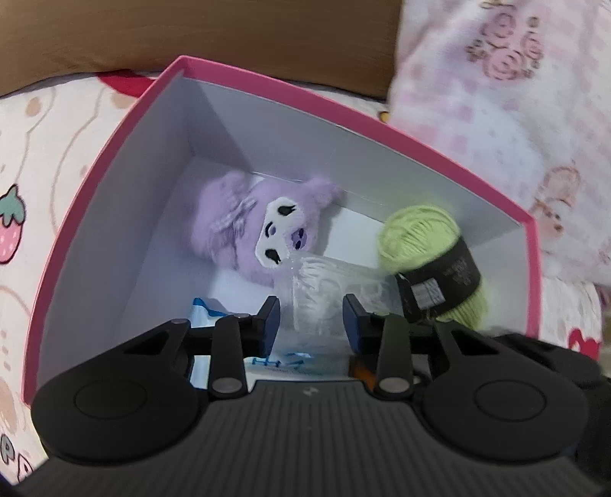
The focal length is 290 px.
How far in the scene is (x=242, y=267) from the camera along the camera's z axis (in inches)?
7.35

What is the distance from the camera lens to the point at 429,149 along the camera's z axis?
16.0 cm

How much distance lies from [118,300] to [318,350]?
142 mm

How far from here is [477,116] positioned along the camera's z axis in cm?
19.0

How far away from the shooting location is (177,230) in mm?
207

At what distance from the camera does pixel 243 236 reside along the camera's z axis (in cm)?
18.6

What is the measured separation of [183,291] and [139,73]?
0.792ft

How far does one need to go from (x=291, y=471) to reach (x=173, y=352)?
0.164 feet

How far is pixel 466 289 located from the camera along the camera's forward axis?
18.2 cm

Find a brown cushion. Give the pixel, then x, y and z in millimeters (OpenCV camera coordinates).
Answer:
(190, 34), at (-109, -185, 198)

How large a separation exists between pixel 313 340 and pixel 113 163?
0.149 meters

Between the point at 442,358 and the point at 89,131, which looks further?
the point at 89,131

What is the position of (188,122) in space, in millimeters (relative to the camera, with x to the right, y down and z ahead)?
(-88, -82, 183)

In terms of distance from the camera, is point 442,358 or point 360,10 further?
point 360,10

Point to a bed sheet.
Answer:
(57,152)

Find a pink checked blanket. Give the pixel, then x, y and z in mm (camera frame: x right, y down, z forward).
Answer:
[515, 95], at (175, -118, 172)

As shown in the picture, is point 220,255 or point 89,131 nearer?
point 220,255

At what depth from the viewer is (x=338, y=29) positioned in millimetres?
200

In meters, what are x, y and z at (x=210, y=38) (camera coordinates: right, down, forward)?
(-0.090, -0.181, 0.205)

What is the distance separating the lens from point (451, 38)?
16.0 centimetres
